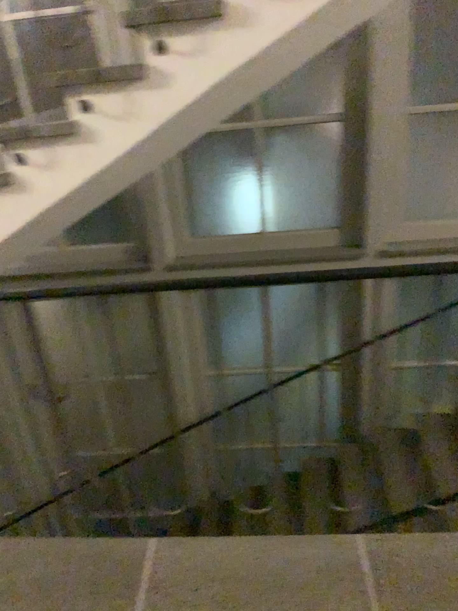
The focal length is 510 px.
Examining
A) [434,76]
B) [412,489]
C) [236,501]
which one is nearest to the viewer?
[434,76]

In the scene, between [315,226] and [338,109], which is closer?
[338,109]

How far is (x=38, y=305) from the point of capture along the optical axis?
432cm

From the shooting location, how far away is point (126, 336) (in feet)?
14.5

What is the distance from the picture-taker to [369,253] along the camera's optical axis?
4039 millimetres

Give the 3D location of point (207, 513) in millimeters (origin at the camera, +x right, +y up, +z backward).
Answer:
(-182, -1914, -4555)

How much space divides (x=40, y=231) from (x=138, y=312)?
215 centimetres

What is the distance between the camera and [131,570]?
160cm

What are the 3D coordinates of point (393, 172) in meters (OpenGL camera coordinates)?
(1.23, 0.94, -3.77)

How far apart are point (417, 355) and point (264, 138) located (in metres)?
2.24

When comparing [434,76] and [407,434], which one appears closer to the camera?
[434,76]

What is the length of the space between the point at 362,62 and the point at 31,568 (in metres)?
3.53

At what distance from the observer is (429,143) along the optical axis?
364cm

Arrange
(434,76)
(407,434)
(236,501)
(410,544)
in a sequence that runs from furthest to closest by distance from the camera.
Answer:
(236,501) → (407,434) → (434,76) → (410,544)

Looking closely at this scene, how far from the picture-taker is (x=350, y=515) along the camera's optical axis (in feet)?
12.5

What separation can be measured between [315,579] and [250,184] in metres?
2.99

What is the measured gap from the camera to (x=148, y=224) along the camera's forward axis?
4.01 meters

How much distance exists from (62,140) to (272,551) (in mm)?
1617

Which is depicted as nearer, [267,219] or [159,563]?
[159,563]

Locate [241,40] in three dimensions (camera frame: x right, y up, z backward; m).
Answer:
(0.05, 0.90, -1.77)

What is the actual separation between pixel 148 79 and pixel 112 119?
201 millimetres

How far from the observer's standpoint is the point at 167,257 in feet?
13.5

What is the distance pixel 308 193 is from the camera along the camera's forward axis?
3.93 meters
